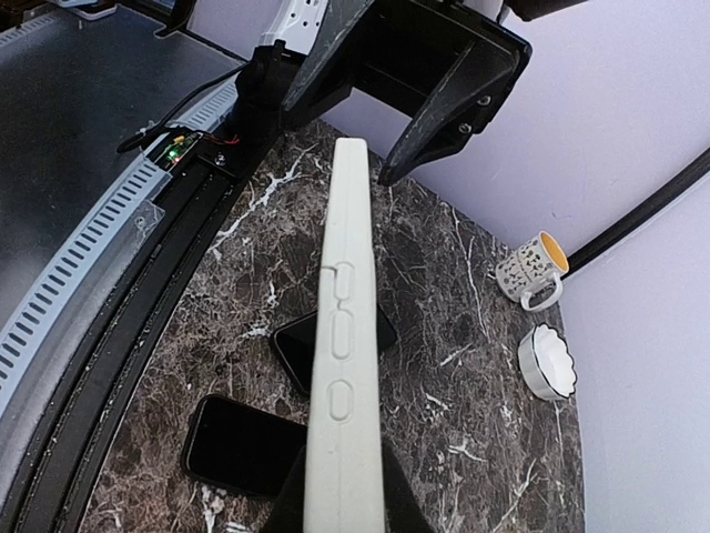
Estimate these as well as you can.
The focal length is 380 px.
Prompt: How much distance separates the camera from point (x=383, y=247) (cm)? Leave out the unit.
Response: 54.0

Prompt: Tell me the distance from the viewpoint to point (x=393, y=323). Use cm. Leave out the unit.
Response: 46.8

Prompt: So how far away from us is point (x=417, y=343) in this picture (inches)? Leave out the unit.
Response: 18.6

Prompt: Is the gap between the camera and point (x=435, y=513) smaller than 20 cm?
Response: no

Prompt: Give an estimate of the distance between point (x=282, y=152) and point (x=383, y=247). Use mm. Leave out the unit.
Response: 201

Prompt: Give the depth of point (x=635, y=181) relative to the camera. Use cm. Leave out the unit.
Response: 65.5

